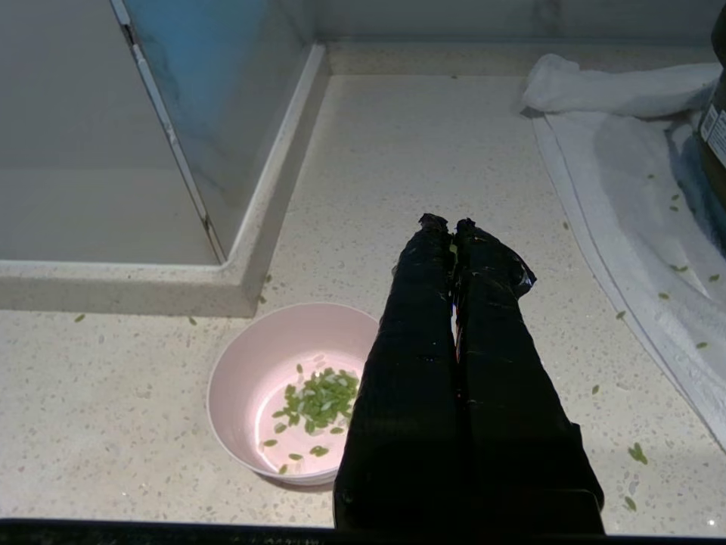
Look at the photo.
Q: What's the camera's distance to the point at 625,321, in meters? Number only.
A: 0.36
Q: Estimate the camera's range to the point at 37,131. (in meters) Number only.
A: 0.30
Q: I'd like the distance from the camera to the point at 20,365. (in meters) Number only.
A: 0.38
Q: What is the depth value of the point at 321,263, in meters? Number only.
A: 0.43
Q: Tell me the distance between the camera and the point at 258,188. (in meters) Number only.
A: 0.43
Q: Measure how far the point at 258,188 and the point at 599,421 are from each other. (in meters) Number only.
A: 0.32
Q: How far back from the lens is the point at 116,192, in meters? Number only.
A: 0.33
